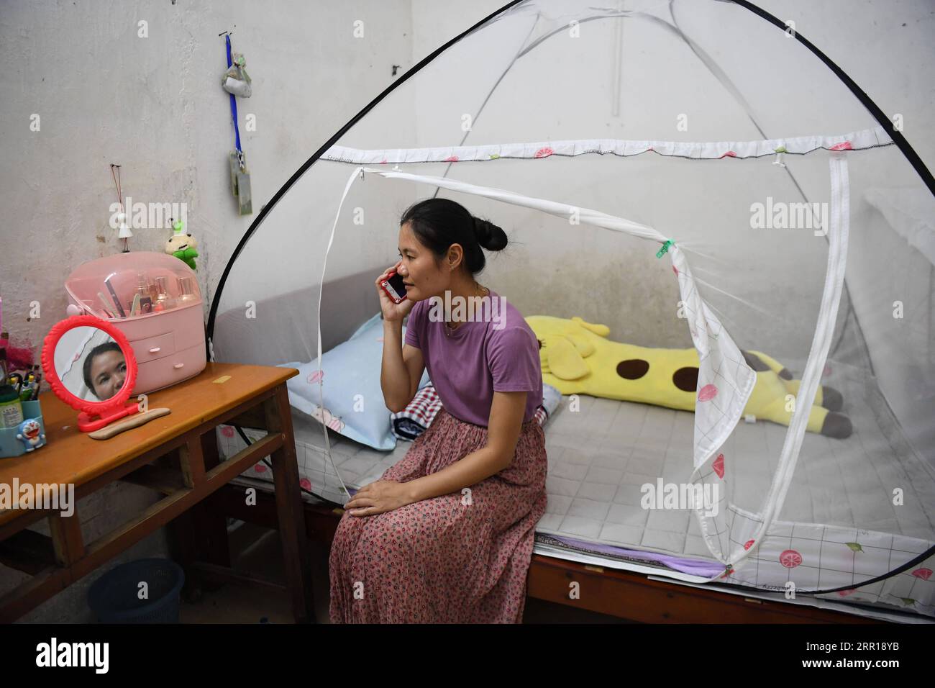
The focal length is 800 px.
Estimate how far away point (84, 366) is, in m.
1.656
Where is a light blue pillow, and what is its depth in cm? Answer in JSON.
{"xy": [349, 388], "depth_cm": 226.4}
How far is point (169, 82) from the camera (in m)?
2.103
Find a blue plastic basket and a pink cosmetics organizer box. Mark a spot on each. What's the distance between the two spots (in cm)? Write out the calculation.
Blue plastic basket: pixel (126, 592), depth ≈ 203.6 cm
Pink cosmetics organizer box: pixel (152, 314), depth ≈ 180.3 cm
Difference in the image plane ≈ 71.2 cm
Depth difference = 203.6 − 180.3 = 23.3 cm
Total distance = √(difference in the image plane² + depth difference²) = √(71.2² + 23.3²) = 74.9 cm
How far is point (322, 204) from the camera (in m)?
2.163
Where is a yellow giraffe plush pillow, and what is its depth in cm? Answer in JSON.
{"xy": [666, 374], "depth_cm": 270.3}
